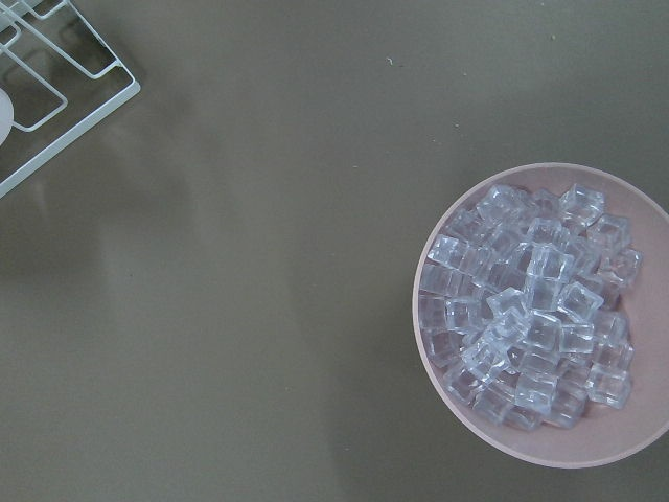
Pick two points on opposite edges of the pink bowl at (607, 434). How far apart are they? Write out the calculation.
Physical size ≈ 19.6 cm
Edge pixels: (540, 163), (540, 463)
Size in pixels = 463 - 163 = 300 px
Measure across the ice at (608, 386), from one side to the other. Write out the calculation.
Physical size ≈ 2.6 cm
Edge pixels: (603, 401), (614, 369)
Size in pixels = sqrt((614 - 603)^2 + (401 - 369)^2) = 34 px
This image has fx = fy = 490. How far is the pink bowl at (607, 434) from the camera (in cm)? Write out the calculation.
Depth = focal length * physical size / size in pixels = 490 * 19.6 / 300 = 32.0 cm
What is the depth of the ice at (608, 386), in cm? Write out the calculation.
Depth = focal length * physical size / size in pixels = 490 * 2.6 / 34 = 37.5 cm
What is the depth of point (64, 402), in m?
0.395
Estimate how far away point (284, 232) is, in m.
0.420
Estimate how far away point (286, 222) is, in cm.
42.2
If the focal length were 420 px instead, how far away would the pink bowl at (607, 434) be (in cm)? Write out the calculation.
Depth = focal length * physical size / size in pixels = 420 * 19.6 / 300 = 27.4 cm
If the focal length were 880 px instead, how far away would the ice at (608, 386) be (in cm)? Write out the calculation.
Depth = focal length * physical size / size in pixels = 880 * 2.6 / 34 = 67.3 cm
